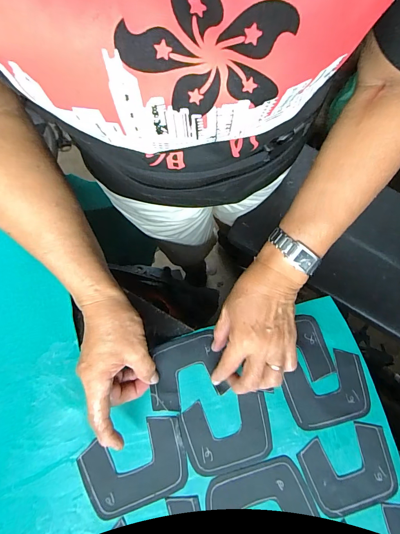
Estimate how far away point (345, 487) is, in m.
0.345
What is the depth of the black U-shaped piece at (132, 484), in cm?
35.4
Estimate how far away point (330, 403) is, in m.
0.369
